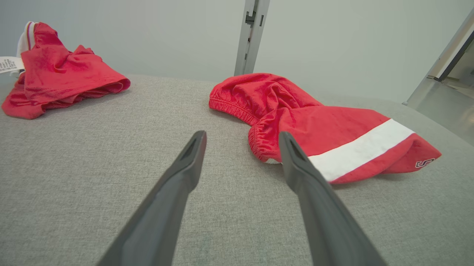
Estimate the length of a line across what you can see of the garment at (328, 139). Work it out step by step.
Real span ≈ 30.5 cm
Endpoints: (209, 96), (414, 171)
Span in the image = √((414 − 209)² + (171 − 96)²) = 218 px
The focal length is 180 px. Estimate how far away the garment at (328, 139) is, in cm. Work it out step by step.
Depth = focal length × real span / span in the image = 180 × 30.5 / 218 = 25.2 cm
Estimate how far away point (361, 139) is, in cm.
24.3
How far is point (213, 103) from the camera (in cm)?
28.5
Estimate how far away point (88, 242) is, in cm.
13.8
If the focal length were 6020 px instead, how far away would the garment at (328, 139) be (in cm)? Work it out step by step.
Depth = focal length × real span / span in the image = 6020 × 30.5 / 218 = 842.2 cm
